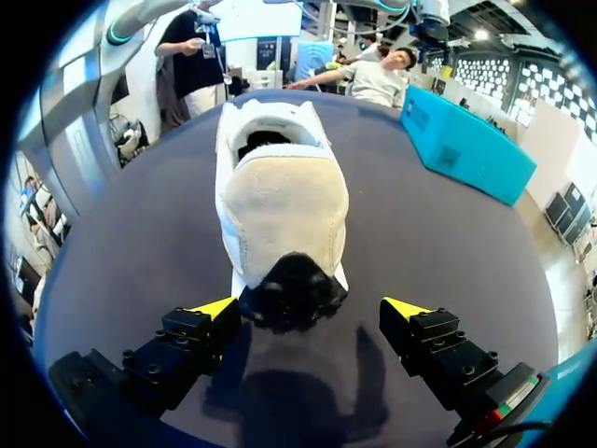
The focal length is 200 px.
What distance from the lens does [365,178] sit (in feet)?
0.897

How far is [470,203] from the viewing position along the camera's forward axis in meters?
0.270

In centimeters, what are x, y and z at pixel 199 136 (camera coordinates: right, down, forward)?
(-25.3, -20.9, 35.4)

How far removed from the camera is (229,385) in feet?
0.328

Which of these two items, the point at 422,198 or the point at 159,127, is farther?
the point at 159,127

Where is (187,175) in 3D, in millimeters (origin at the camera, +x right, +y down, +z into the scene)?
(-193, -83, 254)

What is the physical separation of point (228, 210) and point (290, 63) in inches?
192.03

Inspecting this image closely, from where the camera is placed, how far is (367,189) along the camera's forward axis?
257 mm

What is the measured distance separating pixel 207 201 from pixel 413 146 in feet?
1.467

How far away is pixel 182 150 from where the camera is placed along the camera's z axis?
1.023ft

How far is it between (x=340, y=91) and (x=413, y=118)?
227.0cm

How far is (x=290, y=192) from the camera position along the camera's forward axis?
69mm

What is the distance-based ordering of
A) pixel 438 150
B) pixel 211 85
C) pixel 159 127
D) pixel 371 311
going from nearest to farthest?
pixel 371 311
pixel 438 150
pixel 211 85
pixel 159 127

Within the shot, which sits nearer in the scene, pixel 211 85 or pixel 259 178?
pixel 259 178

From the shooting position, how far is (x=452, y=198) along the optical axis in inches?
10.72

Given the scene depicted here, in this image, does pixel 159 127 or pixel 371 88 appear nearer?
pixel 371 88

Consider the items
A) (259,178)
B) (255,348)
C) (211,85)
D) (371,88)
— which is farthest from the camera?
(371,88)

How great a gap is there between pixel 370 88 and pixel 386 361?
5.110ft

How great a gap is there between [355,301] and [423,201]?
7.57 inches

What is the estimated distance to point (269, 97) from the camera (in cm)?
61.4

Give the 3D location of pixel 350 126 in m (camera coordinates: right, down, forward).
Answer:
(0.094, -0.251, 0.426)

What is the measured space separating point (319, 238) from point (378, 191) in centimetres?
20.4

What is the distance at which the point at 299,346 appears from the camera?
12.7 centimetres
